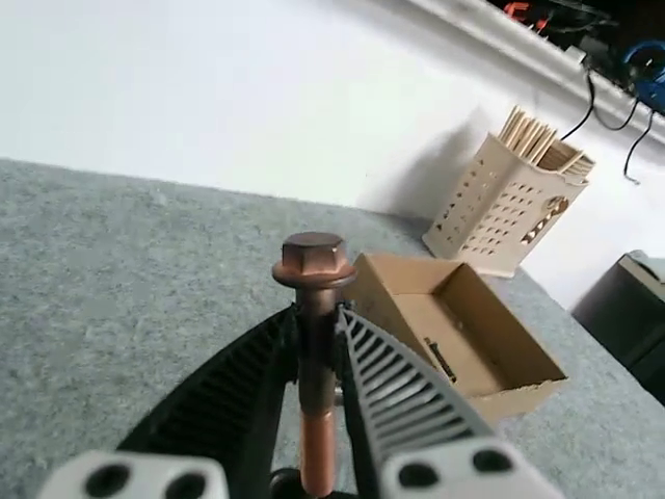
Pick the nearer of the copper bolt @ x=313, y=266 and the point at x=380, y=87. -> the copper bolt @ x=313, y=266
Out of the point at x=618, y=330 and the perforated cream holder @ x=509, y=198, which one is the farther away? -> the point at x=618, y=330
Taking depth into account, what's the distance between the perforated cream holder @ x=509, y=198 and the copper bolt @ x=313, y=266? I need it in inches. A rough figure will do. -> about 20in
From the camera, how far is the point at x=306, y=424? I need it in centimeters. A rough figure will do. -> about 13cm
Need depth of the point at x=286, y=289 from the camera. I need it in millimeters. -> about 414mm
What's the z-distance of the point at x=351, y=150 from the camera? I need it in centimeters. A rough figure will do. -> about 55cm
